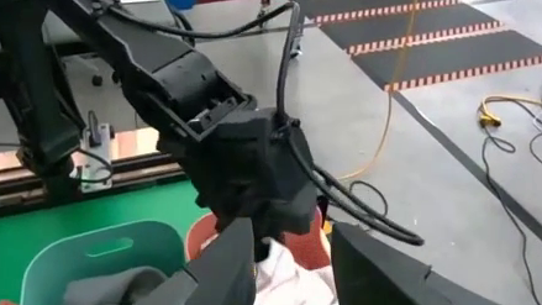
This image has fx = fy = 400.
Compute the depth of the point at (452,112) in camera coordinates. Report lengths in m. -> 2.526 m
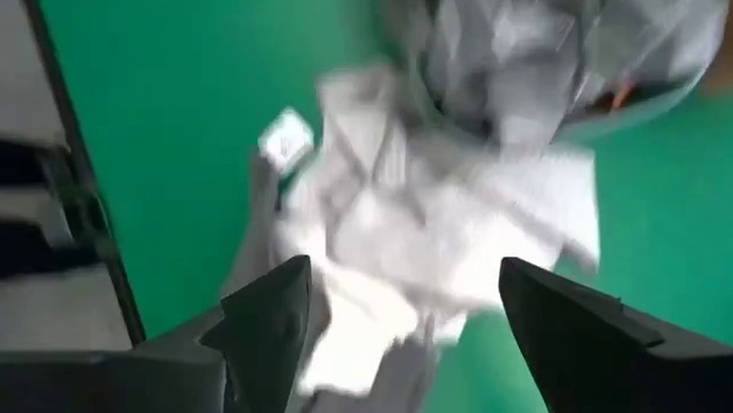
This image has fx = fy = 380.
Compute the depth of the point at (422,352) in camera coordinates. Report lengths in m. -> 0.357 m
